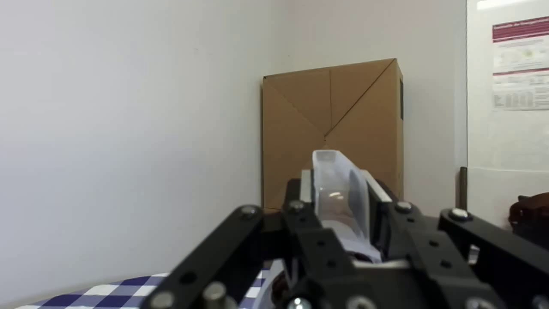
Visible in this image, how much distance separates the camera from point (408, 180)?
115.0 cm

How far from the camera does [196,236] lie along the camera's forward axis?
3.120ft

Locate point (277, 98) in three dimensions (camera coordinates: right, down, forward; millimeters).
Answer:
(10, -218, 1219)

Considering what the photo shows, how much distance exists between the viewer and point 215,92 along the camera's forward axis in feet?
3.317

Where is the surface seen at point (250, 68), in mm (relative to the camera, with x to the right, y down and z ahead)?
(-91, -321, 1171)

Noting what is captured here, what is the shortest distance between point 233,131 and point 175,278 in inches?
40.15

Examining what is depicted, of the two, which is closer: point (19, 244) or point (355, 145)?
point (19, 244)

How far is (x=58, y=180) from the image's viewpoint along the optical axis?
0.617 metres

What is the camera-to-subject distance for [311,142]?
1.164 meters

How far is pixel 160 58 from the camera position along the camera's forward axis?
2.700 ft

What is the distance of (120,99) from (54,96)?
0.457 feet

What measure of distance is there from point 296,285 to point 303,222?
0.087 ft

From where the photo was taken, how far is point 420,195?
3.735ft

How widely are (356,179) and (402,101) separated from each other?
1077 mm

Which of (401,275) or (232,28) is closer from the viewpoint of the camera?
(401,275)

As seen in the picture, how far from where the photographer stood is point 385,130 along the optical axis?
1.024 m

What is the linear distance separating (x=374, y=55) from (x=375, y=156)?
1.346 ft

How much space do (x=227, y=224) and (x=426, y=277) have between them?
6.5 centimetres

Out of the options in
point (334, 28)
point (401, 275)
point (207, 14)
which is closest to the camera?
point (401, 275)

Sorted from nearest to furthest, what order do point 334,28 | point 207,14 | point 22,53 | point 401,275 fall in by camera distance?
point 401,275 < point 22,53 < point 207,14 < point 334,28

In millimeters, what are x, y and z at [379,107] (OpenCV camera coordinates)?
(343, -157, 1027)

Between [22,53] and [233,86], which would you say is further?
[233,86]

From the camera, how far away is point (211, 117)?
0.995 meters
